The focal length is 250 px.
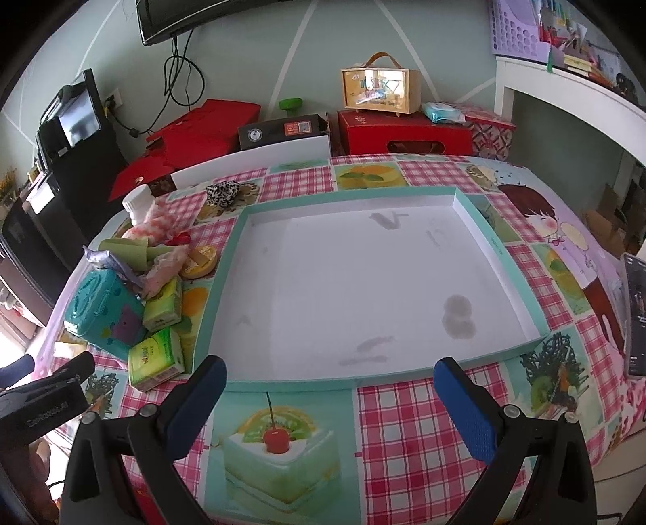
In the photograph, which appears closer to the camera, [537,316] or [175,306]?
[537,316]

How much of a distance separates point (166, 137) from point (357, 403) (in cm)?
65.9

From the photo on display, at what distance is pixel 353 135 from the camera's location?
0.49 meters

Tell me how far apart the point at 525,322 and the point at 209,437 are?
0.29 meters

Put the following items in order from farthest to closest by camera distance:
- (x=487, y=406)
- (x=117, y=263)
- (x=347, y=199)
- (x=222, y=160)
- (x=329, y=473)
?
1. (x=222, y=160)
2. (x=347, y=199)
3. (x=117, y=263)
4. (x=329, y=473)
5. (x=487, y=406)

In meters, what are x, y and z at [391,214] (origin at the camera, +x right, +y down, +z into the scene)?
(0.082, -0.090, 0.301)

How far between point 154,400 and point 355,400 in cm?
19.0

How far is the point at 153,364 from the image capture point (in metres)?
0.18

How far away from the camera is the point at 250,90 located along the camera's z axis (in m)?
0.58

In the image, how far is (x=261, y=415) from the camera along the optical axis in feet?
0.54

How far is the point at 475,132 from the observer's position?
0.50 meters

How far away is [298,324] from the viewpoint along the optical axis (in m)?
0.21

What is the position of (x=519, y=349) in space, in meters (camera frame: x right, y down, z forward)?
(0.153, 0.052, 0.149)

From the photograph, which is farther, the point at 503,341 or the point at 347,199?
the point at 347,199

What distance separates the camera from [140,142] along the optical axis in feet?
2.05

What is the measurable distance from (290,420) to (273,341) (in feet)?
0.23

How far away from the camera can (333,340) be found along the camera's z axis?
19.9 centimetres

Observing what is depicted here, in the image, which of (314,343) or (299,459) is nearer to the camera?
(299,459)

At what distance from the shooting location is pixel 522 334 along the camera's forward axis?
0.563ft

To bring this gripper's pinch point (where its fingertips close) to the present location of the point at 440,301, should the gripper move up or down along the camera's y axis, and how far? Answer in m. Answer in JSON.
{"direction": "up", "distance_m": 0.021}

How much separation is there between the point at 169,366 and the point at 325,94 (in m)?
0.81

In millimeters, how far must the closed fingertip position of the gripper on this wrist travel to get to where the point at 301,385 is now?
56

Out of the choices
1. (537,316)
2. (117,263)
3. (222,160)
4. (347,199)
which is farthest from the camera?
(222,160)

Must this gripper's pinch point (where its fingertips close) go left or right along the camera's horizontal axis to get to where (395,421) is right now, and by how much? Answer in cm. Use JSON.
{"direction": "right", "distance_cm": 4.7}

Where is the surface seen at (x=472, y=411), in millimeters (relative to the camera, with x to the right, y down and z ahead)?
(50, 44, 67)

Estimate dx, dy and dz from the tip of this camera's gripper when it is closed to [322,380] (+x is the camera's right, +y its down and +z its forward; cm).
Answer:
(-0.5, 3.0, 3.4)

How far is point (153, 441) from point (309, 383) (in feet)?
0.41
